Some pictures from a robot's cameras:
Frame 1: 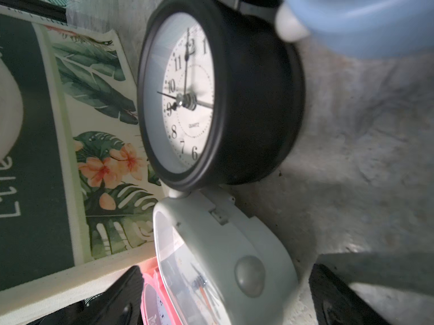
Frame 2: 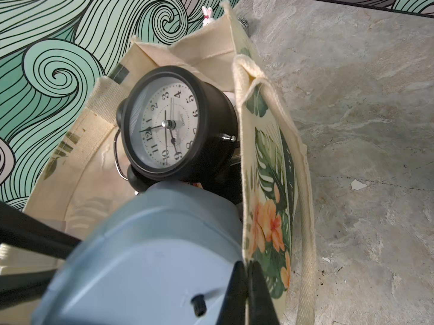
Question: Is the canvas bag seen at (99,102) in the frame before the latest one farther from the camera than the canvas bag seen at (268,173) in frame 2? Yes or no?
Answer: Yes

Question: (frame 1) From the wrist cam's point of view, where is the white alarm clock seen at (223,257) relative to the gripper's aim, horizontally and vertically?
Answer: 0.1 cm to the left and 1.9 cm up

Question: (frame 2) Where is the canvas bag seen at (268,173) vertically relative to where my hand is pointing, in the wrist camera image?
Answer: 2.3 cm up

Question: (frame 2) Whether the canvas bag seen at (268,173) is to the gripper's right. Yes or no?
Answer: Yes

